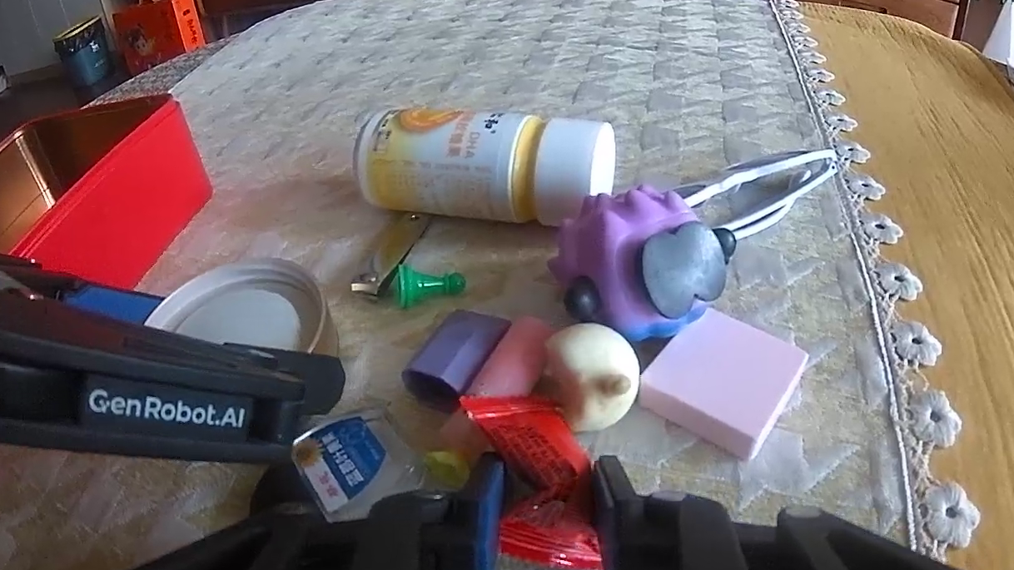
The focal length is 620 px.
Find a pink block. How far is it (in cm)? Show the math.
Location: (723, 380)
Edges: (664, 348), (783, 410)
Size in pixels = √((783 − 664)² + (410 − 348)²) = 134 px
Real size ≈ 4.1 cm
Distance from the camera = focal length × real size / size in pixels = 620 × 4.1 / 134 = 19.0 cm
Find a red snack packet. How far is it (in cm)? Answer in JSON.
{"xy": [548, 531], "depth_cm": 13.4}
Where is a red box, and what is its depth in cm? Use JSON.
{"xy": [90, 192], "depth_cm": 21.6}
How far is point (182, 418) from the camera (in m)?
0.100
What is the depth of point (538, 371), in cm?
18.8
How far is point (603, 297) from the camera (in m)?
0.181
